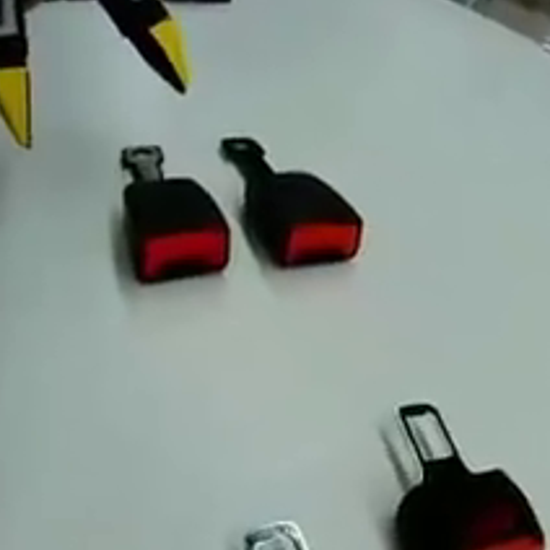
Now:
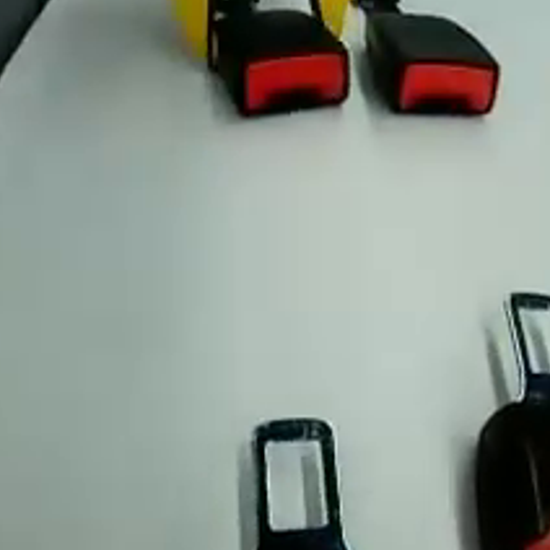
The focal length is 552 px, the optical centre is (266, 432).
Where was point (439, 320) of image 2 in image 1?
[346, 435]
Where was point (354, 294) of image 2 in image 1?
[281, 425]
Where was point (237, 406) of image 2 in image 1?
[217, 523]
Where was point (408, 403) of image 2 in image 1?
[339, 500]
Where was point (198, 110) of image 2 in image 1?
[118, 275]
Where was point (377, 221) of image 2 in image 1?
[284, 364]
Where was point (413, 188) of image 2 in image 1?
[305, 331]
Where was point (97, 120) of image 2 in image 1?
[30, 287]
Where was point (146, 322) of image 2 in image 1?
[127, 468]
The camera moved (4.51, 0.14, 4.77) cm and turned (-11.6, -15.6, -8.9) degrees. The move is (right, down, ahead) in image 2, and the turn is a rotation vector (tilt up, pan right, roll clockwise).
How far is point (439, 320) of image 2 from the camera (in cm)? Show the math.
Same point in image 1: (346, 435)
Lens distortion: too large to triangulate
Depth ≈ 17.2 cm
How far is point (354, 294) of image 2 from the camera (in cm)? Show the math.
Same point in image 1: (281, 425)
Lens distortion: small
Without the rotation = (281, 425) rotated by (11.6, 15.6, 8.9) degrees = (449, 323)
Disparity in x = 449 − 354 = 95 px
Pixels from centre = 449 − 266 = 183 px
Depth = (focal length × move right − pixels from centre × move ahead) ÷ disparity = (552 × 4.51 − 183 × 4.77) ÷ 95 = (2489.52 − 872.91) ÷ 95 = 1616.61 ÷ 95 = 17.0 cm
